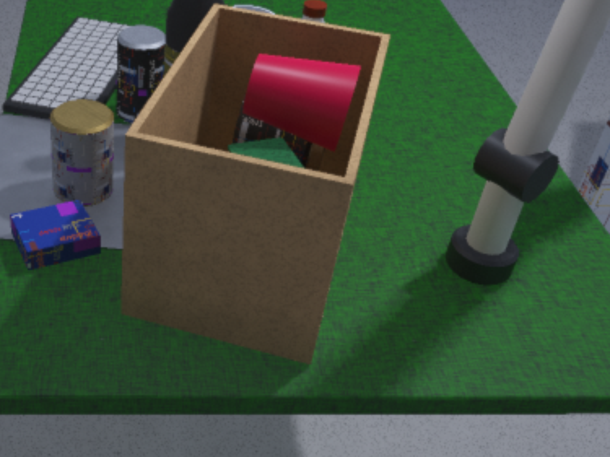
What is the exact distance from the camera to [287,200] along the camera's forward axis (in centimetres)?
72.2

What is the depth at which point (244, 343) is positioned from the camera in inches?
32.91

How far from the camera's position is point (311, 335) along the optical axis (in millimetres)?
812

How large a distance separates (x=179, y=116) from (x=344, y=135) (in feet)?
0.750

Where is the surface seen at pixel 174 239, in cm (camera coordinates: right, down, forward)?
(-12.1, 1.1, 77.1)

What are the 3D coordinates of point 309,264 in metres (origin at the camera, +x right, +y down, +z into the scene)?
(0.004, 0.032, 0.759)

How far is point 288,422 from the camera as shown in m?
1.886

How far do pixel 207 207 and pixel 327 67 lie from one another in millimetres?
198

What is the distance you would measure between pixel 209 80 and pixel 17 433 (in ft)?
3.595

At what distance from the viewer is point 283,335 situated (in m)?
0.819

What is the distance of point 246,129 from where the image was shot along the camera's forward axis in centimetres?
89.5

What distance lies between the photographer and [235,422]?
1.858 meters

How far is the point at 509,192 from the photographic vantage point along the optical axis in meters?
0.910

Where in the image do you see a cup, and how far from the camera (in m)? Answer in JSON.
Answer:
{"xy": [301, 96], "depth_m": 0.819}

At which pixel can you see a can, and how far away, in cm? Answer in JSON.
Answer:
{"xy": [82, 152], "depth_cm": 91.9}
